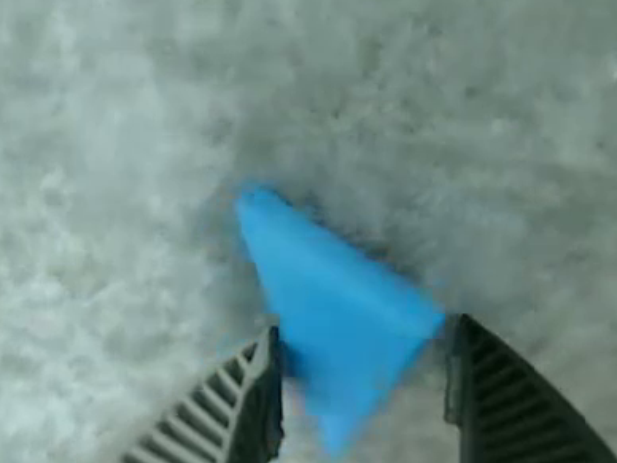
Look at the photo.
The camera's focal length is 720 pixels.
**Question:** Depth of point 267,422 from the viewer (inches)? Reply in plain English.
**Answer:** Measured from the camera, point 267,422 is 4.4 in away.

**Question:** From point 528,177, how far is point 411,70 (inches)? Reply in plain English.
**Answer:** Point 528,177 and point 411,70 sit about 1.0 in from each other.

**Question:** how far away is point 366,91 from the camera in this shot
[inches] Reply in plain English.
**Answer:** Point 366,91 lies at roughly 4.3 in from the camera.

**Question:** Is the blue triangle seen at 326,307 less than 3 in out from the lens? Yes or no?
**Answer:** no

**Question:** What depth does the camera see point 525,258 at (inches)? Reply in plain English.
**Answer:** Point 525,258 sits 4.6 in from the camera.

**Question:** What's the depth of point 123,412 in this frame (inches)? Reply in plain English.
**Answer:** By my estimate, point 123,412 is 4.9 in from the camera.

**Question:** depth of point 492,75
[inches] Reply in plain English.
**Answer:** Along the camera's viewing axis, point 492,75 is 4.2 in out.

